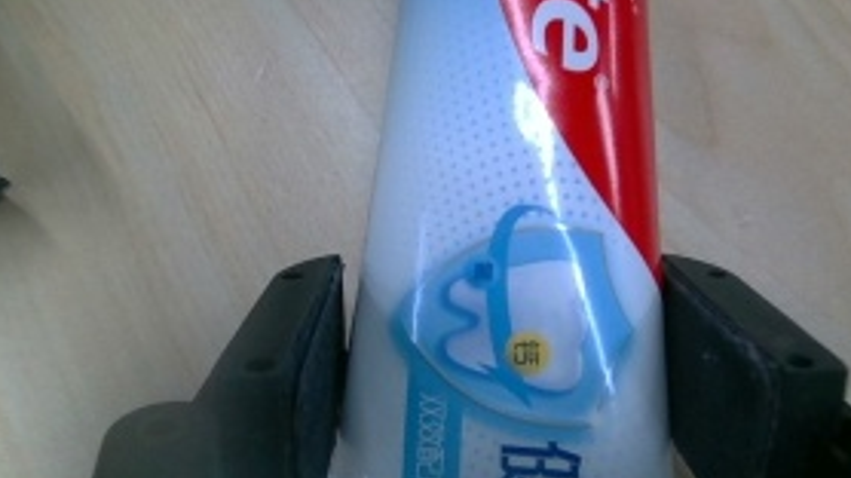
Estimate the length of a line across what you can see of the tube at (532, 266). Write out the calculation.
Physical size ≈ 3.8 cm
Edges: (362, 266), (659, 266)
Apparent size = 659 − 362 = 297 px
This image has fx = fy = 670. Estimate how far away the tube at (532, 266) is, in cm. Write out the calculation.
Distance = focal length × physical size / apparent size = 670 × 3.8 / 297 = 8.6 cm
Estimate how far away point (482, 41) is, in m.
0.086
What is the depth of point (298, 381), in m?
0.069
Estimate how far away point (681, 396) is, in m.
0.084
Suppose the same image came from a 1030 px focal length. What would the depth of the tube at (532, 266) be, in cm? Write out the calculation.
Distance = focal length × physical size / apparent size = 1030 × 3.8 / 297 = 13.2 cm
